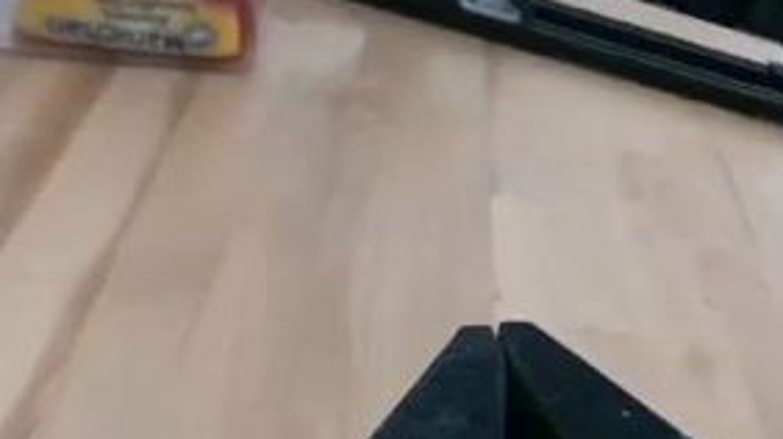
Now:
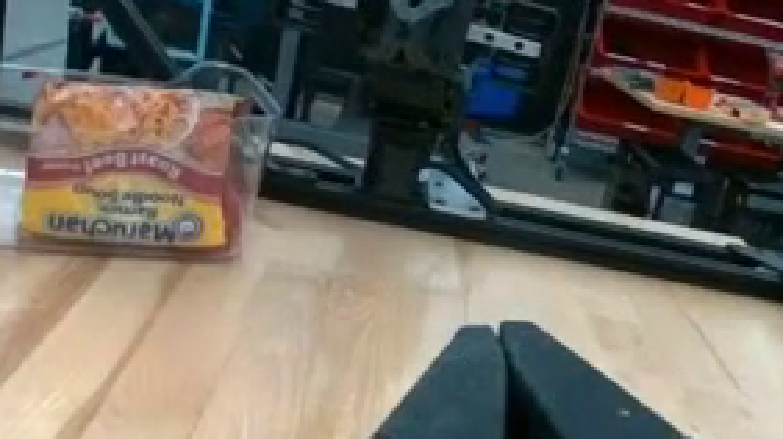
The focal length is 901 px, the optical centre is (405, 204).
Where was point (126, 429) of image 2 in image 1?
[138, 295]
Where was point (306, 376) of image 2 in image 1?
[323, 226]
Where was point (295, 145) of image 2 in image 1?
out of view
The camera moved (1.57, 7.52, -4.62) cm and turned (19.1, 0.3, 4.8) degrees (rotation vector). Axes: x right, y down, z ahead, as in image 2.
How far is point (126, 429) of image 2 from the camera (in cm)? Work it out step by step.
Same point in image 1: (138, 295)
Lens distortion: small
With the camera's turn undone = (138, 295) rotated by (-19.1, -0.3, -4.8) degrees = (128, 648)
Disparity in y = 648 - 429 = 219 px
Pixels from centre = 648 - 204 = 444 px
Depth = (focal length * move down - pixels from centre * move ahead) / disparity = (901 * 7.52 - 444 * (-4.62)) / 219 = (6775.52 - (-2051.28)) / 219 = 8826.8 / 219 = 40.3 cm
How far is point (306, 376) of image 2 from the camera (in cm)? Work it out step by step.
Same point in image 1: (323, 226)
Lens distortion: small
With the camera's turn undone = (323, 226) rotated by (-19.1, -0.3, -4.8) degrees = (328, 548)
Disparity in y = 548 - 376 = 172 px
Pixels from centre = 548 - 204 = 344 px
Depth = (focal length * move down - pixels from centre * move ahead) / disparity = (901 * 7.52 - 344 * (-4.62)) / 172 = (6775.52 - (-1589.28)) / 172 = 8364.8 / 172 = 48.6 cm
